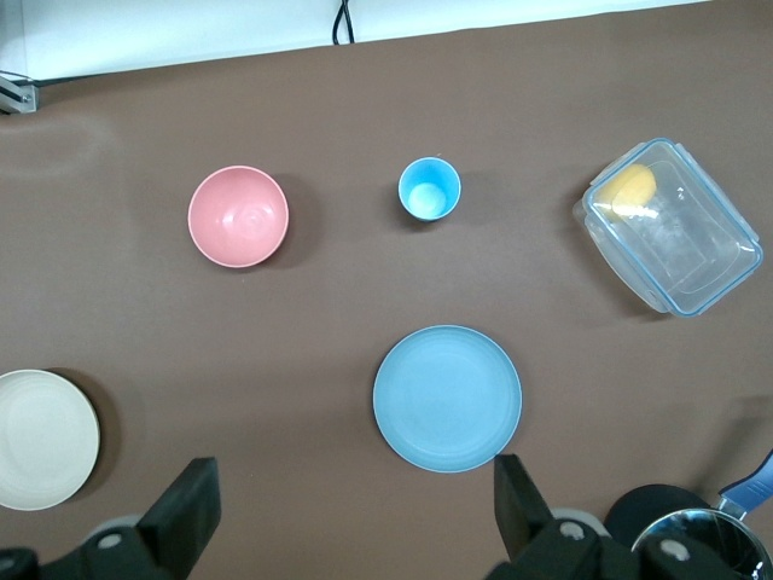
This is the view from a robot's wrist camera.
**Tell me if the pink plate near 237,212 would slide into a 30 centimetres opening without touching the sides.**
Yes

**How wide must the gripper open to fit around the blue plate near 447,392? Measure in cm. Digits only.**
20.1

**What's the z-distance of the blue plate near 447,392 from the camera? Measure in cm. Digits only.**
64.8

**Length of the straight line joining the blue plate near 447,392 and the pink plate near 237,212? Measure in cm. Digits only.**
38.3

**Depth reading at the pink plate near 237,212? Measure in cm. Digits only.**
64.5

